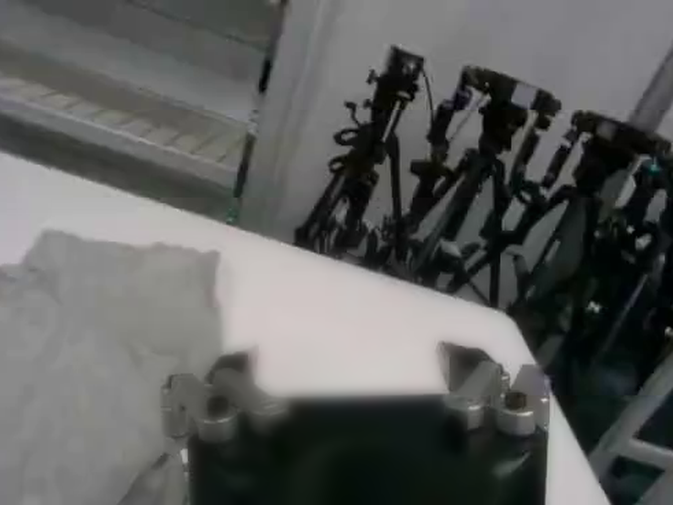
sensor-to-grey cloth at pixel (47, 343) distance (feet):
1.1
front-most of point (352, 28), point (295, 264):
point (295, 264)
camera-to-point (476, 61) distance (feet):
4.5
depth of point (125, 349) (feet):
1.2
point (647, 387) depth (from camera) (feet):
4.0
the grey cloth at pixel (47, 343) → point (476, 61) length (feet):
4.5
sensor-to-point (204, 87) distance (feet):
4.1
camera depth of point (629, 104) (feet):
4.7
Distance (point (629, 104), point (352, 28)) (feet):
3.0
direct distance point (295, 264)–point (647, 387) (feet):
3.8
